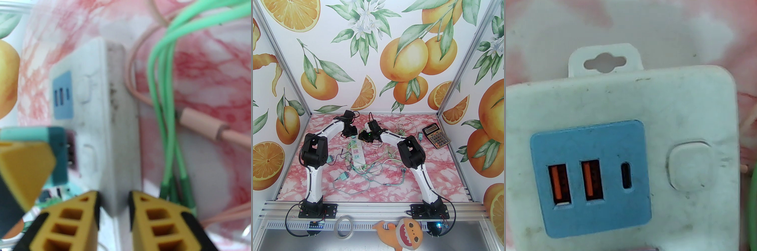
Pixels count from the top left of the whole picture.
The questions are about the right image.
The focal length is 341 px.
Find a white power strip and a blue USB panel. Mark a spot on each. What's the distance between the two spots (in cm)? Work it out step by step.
White power strip: at (616, 106), depth ≈ 9.8 cm
Blue USB panel: at (591, 181), depth ≈ 10.0 cm
Gap in the image plane ≈ 2.3 cm
Depth gap = 10.0 - 9.8 = 0.2 cm
Total distance = √(gap in the image plane² + depth gap²) = √(2.3² + 0.2²) = 2.3 cm
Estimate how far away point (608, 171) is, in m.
0.100
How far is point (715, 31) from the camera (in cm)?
13.1
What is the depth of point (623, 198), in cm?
10.2
